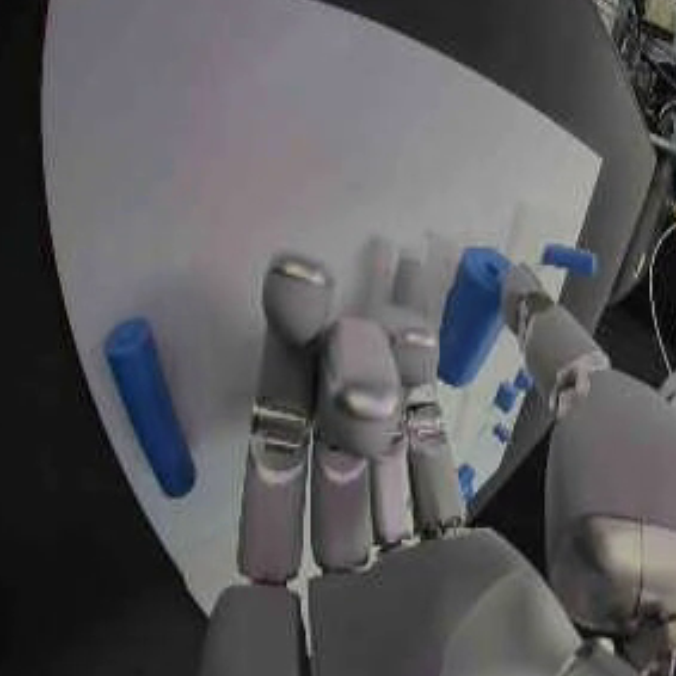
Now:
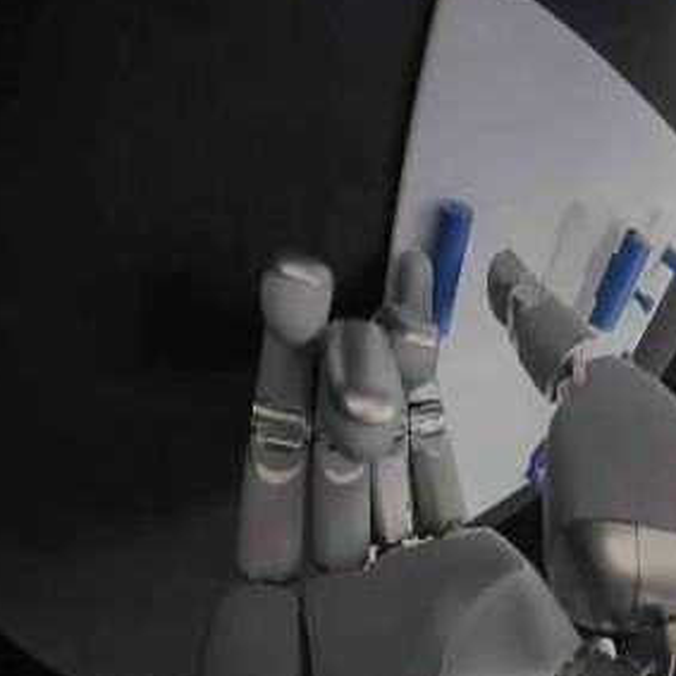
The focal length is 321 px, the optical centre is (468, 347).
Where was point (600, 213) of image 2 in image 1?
[426, 235]
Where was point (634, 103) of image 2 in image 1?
[450, 74]
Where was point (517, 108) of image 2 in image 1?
[220, 138]
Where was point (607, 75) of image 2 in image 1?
[389, 41]
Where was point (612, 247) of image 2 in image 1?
[461, 269]
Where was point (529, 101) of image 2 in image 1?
[239, 120]
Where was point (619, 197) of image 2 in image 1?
[455, 205]
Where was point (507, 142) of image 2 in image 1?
[218, 192]
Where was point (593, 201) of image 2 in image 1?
[408, 223]
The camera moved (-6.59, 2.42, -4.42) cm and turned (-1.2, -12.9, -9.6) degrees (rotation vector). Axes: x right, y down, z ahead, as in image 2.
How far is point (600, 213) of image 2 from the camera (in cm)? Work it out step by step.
Match in image 1: (426, 235)
Lens distortion: too large to triangulate
Depth ≈ 19.5 cm
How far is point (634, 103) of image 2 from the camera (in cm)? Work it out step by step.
Match in image 1: (450, 74)
Lens distortion: too large to triangulate
Depth ≈ 15.9 cm
